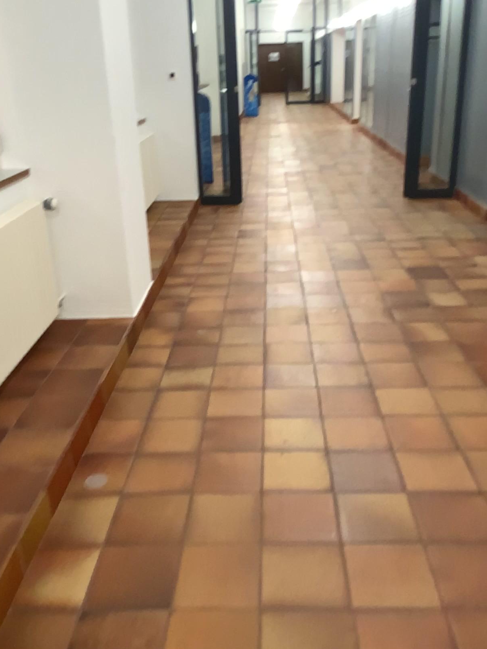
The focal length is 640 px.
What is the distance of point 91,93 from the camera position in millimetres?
3100

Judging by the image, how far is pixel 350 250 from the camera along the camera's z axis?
4.89m

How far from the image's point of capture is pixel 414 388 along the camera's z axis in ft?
9.52

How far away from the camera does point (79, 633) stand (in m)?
1.71

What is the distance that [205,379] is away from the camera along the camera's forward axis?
304 cm

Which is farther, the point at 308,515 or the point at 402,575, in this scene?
the point at 308,515

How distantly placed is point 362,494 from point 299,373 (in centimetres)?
95

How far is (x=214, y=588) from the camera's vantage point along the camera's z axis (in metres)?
1.85

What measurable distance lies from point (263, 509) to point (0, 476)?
0.90 m

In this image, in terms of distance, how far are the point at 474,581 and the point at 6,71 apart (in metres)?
2.93

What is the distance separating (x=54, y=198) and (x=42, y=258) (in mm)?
346

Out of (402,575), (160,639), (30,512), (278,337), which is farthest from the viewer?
(278,337)

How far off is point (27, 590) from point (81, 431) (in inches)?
30.5

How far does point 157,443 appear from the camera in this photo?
2.56m

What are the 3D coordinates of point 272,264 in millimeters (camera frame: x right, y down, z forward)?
(210, -434, 4641)

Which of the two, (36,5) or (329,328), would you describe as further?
(329,328)

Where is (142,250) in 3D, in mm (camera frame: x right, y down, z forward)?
(-570, -421, 3589)

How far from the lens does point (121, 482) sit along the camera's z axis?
232cm

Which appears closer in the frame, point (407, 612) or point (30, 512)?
point (407, 612)

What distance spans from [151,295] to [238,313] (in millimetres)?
653

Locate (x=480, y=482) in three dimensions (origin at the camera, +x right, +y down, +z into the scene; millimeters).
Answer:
(834, 555, 2260)

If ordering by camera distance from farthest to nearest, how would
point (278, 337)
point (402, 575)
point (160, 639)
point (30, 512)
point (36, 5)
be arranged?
point (278, 337)
point (36, 5)
point (30, 512)
point (402, 575)
point (160, 639)

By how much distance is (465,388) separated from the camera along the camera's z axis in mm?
2884
